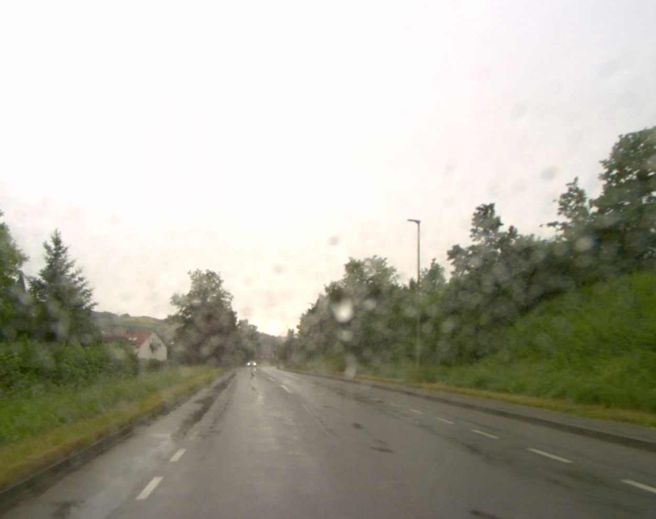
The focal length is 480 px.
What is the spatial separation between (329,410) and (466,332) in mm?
12453

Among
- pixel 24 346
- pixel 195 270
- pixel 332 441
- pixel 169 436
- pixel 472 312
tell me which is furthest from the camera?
pixel 195 270

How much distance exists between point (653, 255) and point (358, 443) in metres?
23.8

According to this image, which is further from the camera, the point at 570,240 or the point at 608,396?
the point at 570,240

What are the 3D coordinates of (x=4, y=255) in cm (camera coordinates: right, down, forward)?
(-1309, -25, 1827)

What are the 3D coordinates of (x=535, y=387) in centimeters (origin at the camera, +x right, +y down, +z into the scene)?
(607, 383, 1447)

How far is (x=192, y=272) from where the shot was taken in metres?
71.7

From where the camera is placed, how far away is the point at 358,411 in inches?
527

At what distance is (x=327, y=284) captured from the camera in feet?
189

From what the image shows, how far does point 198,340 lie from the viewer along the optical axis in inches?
2375

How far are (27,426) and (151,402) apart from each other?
7.28 meters

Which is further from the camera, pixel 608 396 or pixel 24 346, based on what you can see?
pixel 24 346

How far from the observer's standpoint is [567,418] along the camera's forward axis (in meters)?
11.2

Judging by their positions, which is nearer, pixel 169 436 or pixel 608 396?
pixel 169 436

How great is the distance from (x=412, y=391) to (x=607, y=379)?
305 inches

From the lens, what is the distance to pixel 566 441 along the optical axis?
8.72 meters

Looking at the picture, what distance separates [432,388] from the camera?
19726 millimetres

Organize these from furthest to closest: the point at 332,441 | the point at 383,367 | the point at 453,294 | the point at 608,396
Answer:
the point at 383,367
the point at 453,294
the point at 608,396
the point at 332,441

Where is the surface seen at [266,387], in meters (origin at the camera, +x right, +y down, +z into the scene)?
(-3.36, 6.80, 24.48)

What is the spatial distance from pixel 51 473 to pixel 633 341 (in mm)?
14924

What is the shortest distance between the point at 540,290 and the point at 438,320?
6799 mm

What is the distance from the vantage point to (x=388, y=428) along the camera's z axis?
10.3 meters

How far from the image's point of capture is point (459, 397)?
1637 centimetres
